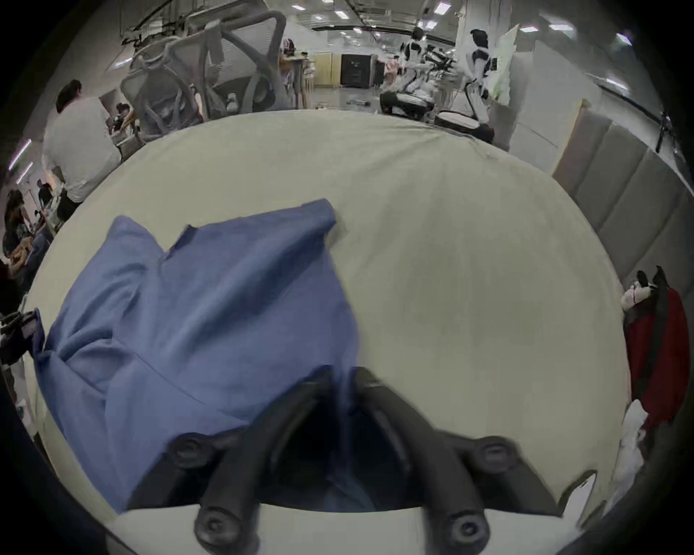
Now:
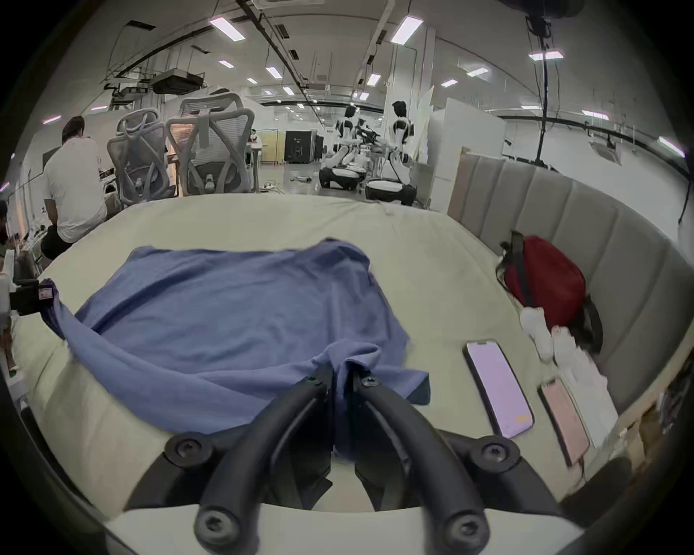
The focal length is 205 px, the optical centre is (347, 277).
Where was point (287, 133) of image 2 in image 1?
[343, 57]
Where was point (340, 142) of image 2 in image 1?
[405, 66]
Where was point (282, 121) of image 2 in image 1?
[337, 46]
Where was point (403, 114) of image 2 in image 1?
[485, 45]
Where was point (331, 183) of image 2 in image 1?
[393, 109]
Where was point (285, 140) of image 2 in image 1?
[340, 64]
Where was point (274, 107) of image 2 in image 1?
[327, 32]
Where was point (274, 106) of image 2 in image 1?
[327, 31]
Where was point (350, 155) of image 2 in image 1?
[417, 82]
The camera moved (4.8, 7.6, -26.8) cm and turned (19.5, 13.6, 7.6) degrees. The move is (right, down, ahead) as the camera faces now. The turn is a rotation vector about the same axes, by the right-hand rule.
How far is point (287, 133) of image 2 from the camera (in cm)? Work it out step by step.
Match in image 1: (343, 57)
Lens distortion: too large to triangulate
Estimated depth ≈ 540.9 cm
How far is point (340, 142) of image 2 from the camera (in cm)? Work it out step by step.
Match in image 1: (405, 66)
Lens distortion: too large to triangulate
Estimated depth ≈ 299.2 cm
